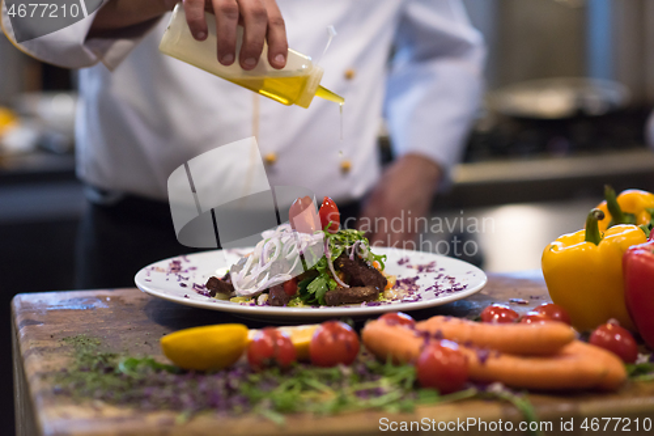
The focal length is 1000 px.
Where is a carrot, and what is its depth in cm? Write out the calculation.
Position in the image: (508, 365)
Endpoints: (361, 337), (625, 376)
Apparent size = √((625 - 361)² + (376 - 337)²) = 267 px
True size ≈ 17.4 cm
Distance from the camera = focal length · true size / apparent size = 1000 · 17.4 / 267 = 65.2 cm
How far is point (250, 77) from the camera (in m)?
0.85
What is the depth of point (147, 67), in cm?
119.3
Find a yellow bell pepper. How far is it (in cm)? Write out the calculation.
Position in the image: (590, 272)
Endpoints: (582, 330), (599, 210)
Apparent size = √((599 - 582)² + (330 - 210)²) = 121 px
True size ≈ 9.7 cm
Distance from the camera = focal length · true size / apparent size = 1000 · 9.7 / 121 = 80.2 cm
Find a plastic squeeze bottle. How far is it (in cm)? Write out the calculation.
Position in the image: (255, 79)
Endpoints: (164, 34), (344, 101)
Apparent size = √((344 - 164)² + (101 - 34)²) = 192 px
True size ≈ 16.3 cm
Distance from the camera = focal length · true size / apparent size = 1000 · 16.3 / 192 = 84.9 cm
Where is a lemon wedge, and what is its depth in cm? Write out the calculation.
Position in the image: (206, 346)
Endpoints: (164, 351), (247, 341)
Apparent size = √((247 - 164)² + (351 - 341)²) = 84 px
True size ≈ 5.7 cm
Distance from the camera = focal length · true size / apparent size = 1000 · 5.7 / 84 = 67.9 cm
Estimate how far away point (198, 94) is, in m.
1.19
